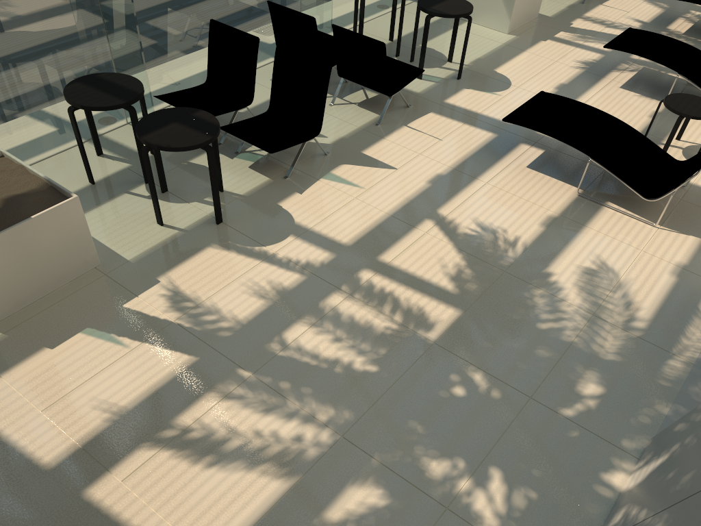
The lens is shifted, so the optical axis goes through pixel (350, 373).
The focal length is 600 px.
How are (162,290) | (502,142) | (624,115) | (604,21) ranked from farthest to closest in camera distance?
1. (604,21)
2. (624,115)
3. (502,142)
4. (162,290)

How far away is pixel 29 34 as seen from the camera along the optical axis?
206 inches

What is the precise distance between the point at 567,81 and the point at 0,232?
23.1 feet

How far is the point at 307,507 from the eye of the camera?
3595 millimetres

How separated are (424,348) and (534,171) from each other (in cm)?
297

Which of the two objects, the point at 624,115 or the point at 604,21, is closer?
the point at 624,115

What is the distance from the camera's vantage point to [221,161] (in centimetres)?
607

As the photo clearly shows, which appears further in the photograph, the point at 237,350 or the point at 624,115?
the point at 624,115

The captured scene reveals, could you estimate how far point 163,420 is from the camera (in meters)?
3.95

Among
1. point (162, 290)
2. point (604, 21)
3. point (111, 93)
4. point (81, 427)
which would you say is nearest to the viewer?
point (81, 427)

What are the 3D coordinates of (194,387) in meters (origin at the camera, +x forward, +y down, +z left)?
(4.14, 0.10, 1.09)

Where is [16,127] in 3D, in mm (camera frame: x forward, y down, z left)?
(5535, -2290, 3095)

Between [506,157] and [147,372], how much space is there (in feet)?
14.7

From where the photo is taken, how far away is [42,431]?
3.84 meters

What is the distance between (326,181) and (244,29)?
2.64 meters

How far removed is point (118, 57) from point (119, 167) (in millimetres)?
1077

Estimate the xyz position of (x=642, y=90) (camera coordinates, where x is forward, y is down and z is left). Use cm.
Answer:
(776, -368, -380)

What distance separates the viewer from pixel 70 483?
3614 mm

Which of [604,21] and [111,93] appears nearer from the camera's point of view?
[111,93]

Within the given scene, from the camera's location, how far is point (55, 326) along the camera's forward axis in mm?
4449

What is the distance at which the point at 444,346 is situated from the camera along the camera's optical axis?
4544 mm

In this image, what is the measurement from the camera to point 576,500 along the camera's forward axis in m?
3.74

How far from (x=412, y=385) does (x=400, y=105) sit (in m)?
4.34
